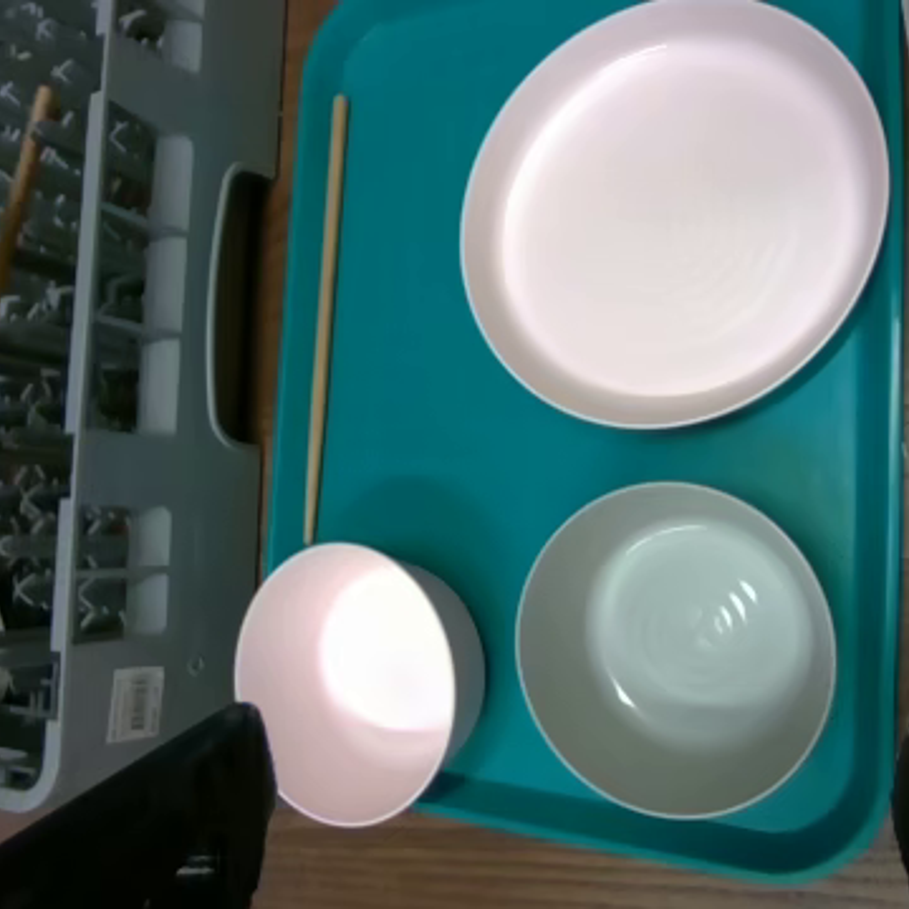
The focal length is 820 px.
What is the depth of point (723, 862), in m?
0.312
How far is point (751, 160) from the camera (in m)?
0.347
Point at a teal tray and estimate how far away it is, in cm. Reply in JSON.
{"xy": [460, 465], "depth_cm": 39.6}
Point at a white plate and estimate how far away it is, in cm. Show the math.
Position in the image: (677, 200)
Edges: (463, 214), (885, 214)
Size in pixels = 885 − 463 = 422 px
True size ≈ 18.5 cm
Distance = focal length × true size / size in pixels = 820 × 18.5 / 422 = 35.9 cm
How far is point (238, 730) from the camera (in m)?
0.087
